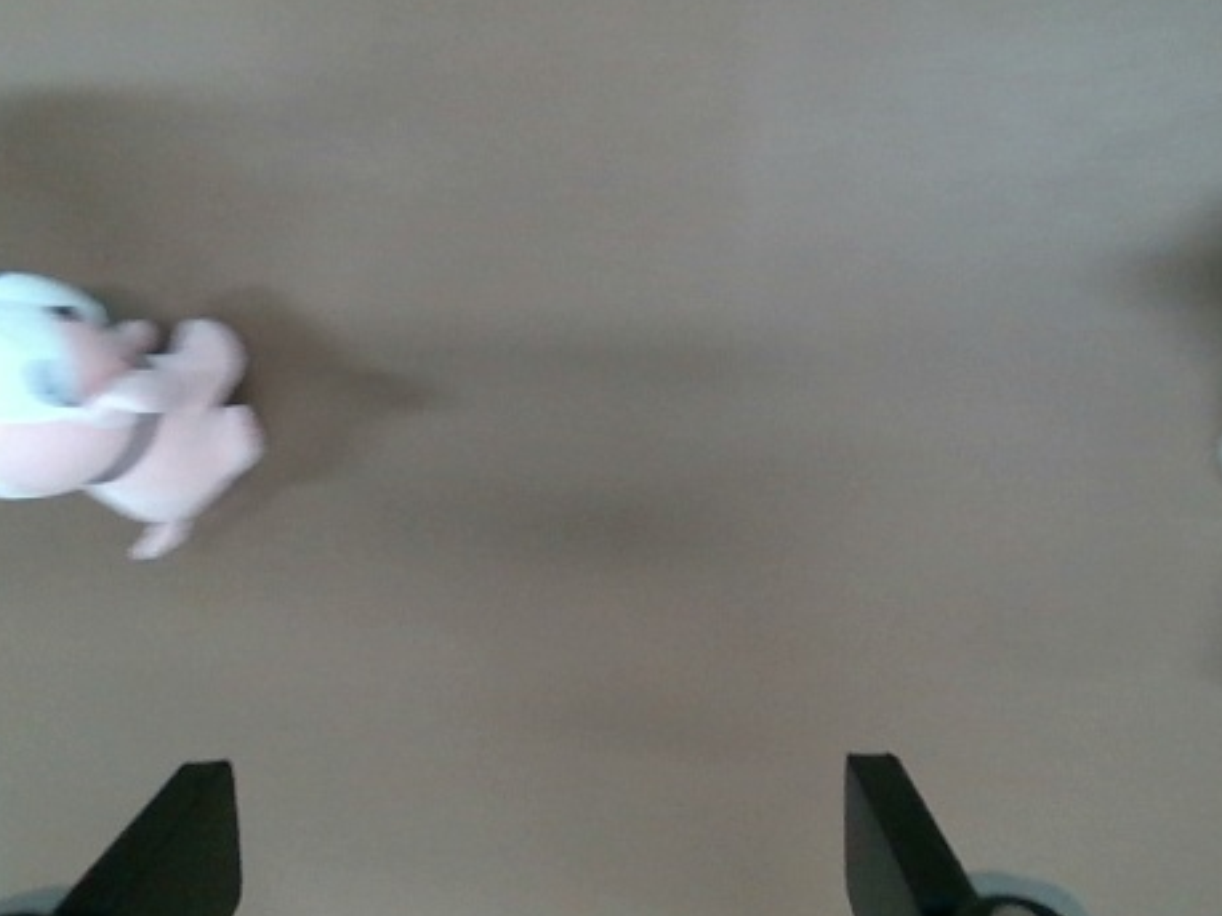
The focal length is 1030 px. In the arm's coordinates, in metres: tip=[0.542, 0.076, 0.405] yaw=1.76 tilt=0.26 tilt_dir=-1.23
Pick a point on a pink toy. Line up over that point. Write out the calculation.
Pink toy: at (27, 395)
Going straight down, the gripper lands at: (779, 392)
Gap right in the picture ≈ -0.334 m
Gap up in the picture ≈ 0.015 m
Picture right, in the arm's axes = (cos(yaw), sin(yaw)) = (cos(1.76), sin(1.76)) = (-0.188, 0.982)
Picture up, in the arm's axes = (-sin(yaw), cos(yaw)) = (-0.982, -0.188)
Move = gap right * picture right + gap up * picture up = -0.334 * (-0.188, 0.982) + 0.015 * (-0.982, -0.188) = (0.048, -0.331) m
Goal = tip + move = (0.542, 0.076) + (0.048, -0.331) = (0.590, -0.255) m
Distance to move = sqrt(0.048^2 + (-0.331)^2) = 0.334 m
Lined up already (within 0.02 m)? 0.334 >= 0.02, so no
